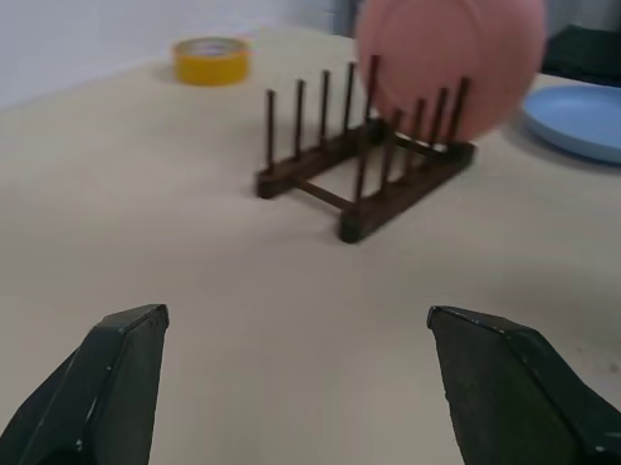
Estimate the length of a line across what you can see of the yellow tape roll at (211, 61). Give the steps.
Physical span: about 10.1 cm
Edge pixels: (174, 61), (249, 61)
Span in pixels = 249 - 174 = 75 px
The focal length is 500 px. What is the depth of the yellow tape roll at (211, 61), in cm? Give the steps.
Depth = focal length * physical span / span in pixels = 500 * 10.1 / 75 = 67.3 cm
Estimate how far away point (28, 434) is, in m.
0.062
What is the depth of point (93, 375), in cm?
6.9
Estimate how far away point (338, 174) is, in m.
0.471
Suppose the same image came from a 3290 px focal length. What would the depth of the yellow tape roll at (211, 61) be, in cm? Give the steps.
Depth = focal length * physical span / span in pixels = 3290 * 10.1 / 75 = 443.1 cm
